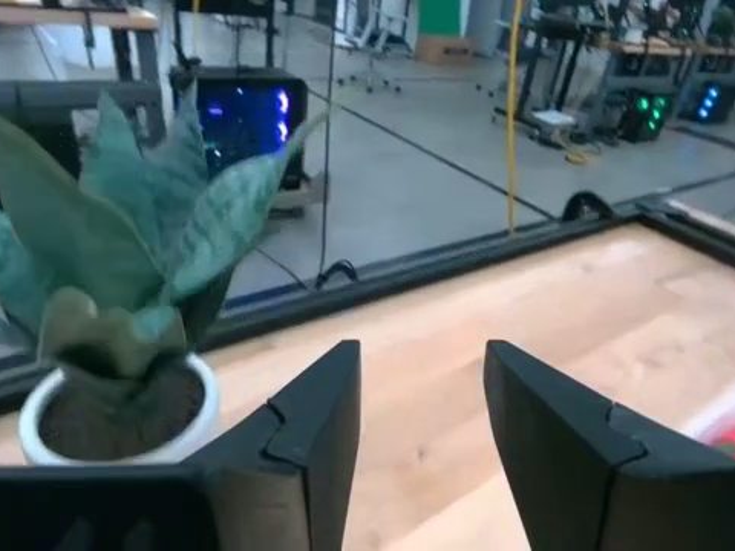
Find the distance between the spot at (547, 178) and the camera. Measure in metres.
3.34
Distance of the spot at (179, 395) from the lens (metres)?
0.28
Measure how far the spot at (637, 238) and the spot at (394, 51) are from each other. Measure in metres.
5.41
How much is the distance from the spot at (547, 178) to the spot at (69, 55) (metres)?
2.80
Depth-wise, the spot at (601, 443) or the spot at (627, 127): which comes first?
spot at (601, 443)
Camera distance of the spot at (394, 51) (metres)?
5.53
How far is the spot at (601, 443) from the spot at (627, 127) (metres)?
5.01
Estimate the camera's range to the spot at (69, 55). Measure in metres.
2.24
